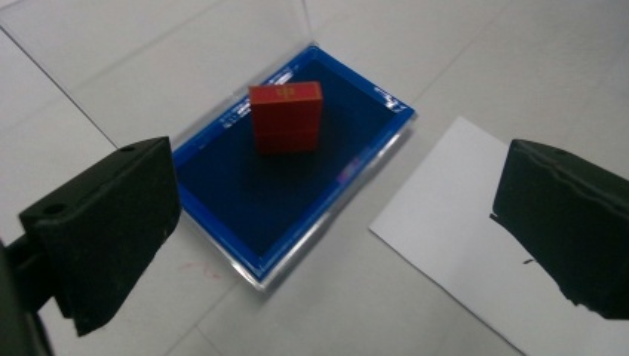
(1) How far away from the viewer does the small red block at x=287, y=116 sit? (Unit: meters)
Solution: Estimated at 0.155 meters.
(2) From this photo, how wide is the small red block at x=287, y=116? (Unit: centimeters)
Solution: About 3.3 centimeters.
